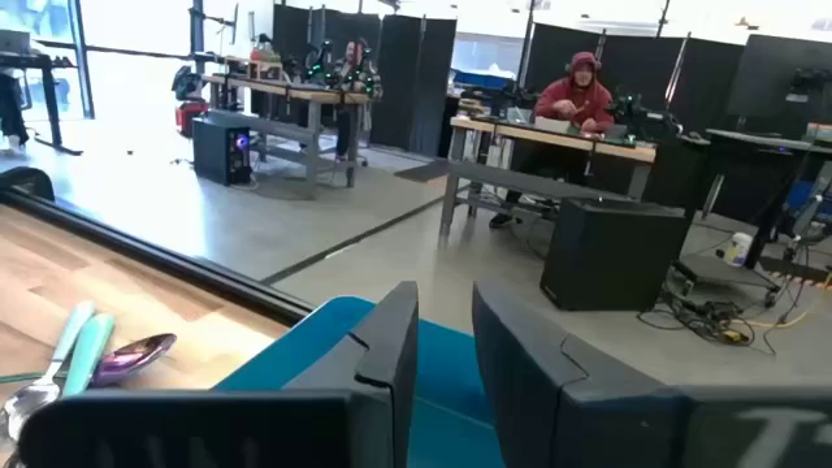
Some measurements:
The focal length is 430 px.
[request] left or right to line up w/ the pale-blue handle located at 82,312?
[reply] left
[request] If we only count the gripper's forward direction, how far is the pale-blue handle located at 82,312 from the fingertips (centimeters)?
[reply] about 21.9 centimeters
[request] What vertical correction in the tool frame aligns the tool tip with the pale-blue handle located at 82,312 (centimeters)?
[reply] down 13.6 centimeters
